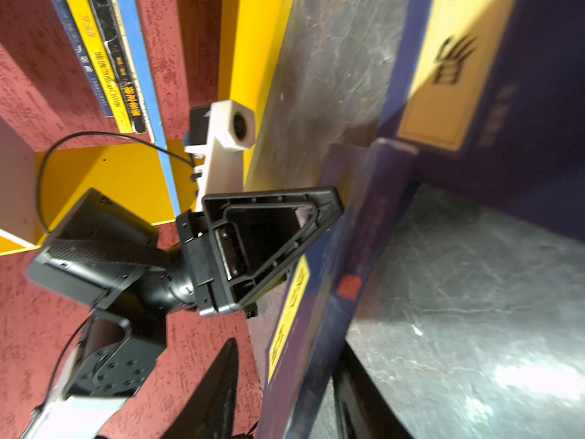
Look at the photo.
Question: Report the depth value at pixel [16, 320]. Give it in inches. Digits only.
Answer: 26

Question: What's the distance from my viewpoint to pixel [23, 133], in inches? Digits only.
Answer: 22

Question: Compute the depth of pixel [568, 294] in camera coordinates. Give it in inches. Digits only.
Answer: 4

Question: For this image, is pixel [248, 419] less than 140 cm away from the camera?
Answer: Yes.

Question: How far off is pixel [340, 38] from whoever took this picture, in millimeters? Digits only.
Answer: 176

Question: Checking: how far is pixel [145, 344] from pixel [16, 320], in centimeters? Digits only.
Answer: 81

